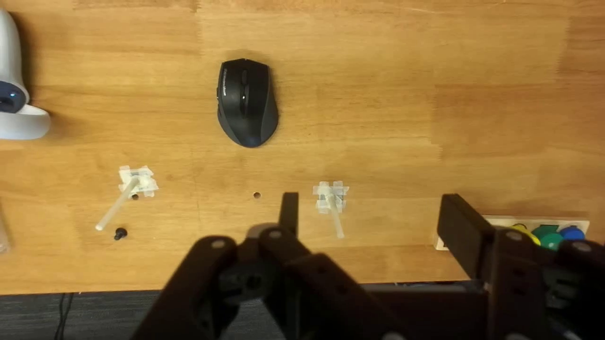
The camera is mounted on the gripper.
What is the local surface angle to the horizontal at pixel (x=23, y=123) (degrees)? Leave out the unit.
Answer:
67
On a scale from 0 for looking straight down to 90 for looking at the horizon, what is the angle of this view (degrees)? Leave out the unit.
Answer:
21
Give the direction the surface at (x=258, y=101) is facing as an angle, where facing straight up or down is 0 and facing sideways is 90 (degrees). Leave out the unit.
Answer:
13
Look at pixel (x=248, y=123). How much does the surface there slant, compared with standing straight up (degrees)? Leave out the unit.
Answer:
71
